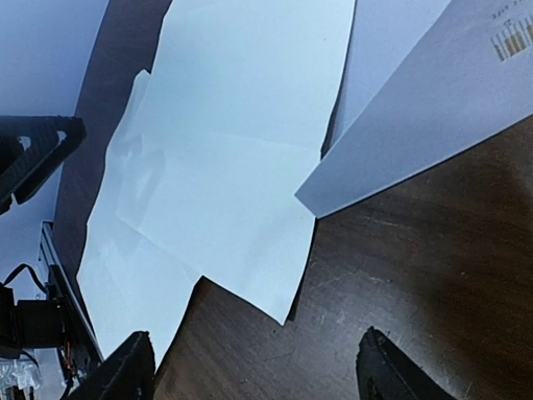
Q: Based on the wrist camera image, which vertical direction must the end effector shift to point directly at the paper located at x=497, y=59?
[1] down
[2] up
[2] up
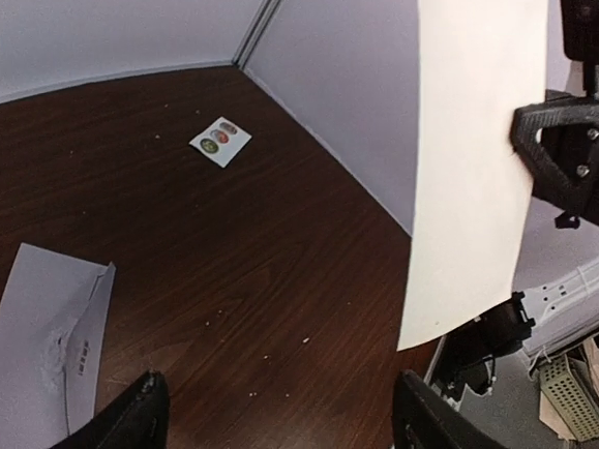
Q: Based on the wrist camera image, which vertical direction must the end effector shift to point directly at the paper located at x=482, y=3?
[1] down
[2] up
[2] up
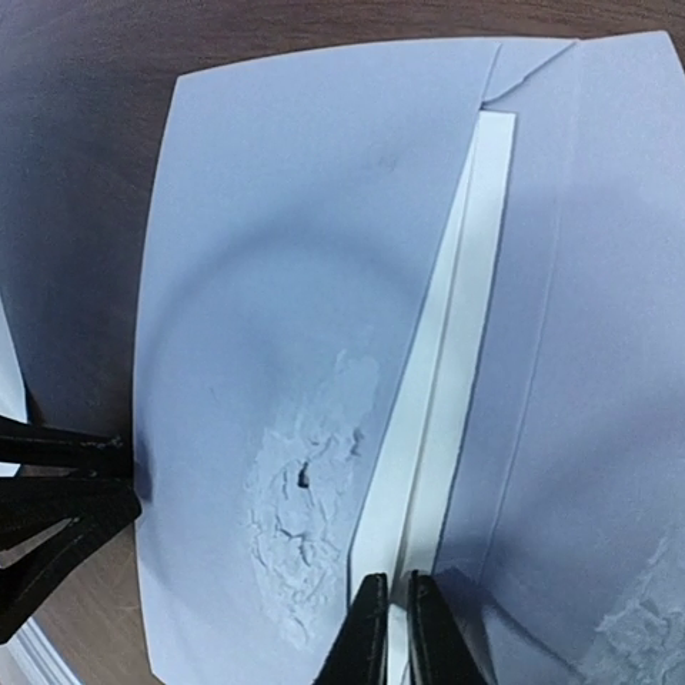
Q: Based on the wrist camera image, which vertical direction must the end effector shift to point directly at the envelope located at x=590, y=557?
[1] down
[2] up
[2] up
